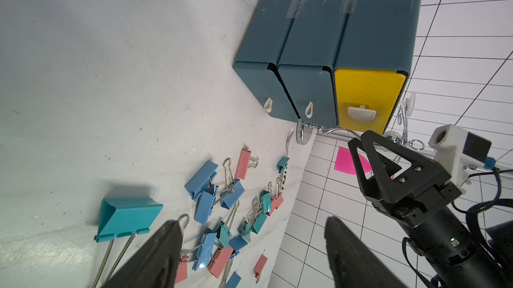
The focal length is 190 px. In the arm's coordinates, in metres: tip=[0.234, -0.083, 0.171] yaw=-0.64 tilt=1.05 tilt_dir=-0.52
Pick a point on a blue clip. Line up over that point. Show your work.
Blue clip: at (198, 182)
Going straight down, the gripper lands at: (94, 145)
Error right in the picture ≈ 0.099 m
Error up in the picture ≈ -0.098 m
Picture right, in the arm's axes = (cos(yaw), sin(yaw)) = (cos(-0.64), sin(-0.64)) = (0.802, -0.597)
Picture up, in the arm's axes = (-sin(yaw), cos(yaw)) = (0.597, 0.802)
Move = error right × picture right + error up × picture up = 0.099 × (0.802, -0.597) + (-0.098) × (0.597, 0.802) = (0.021, -0.138) m
New position = tip + move = (0.234, -0.083) + (0.021, -0.138) = (0.255, -0.221) m
Length of the move = √(0.021² + (-0.138)²) = 0.140 m
Lined up before the move (within 0.02 m)? 0.140 ≥ 0.02, so no
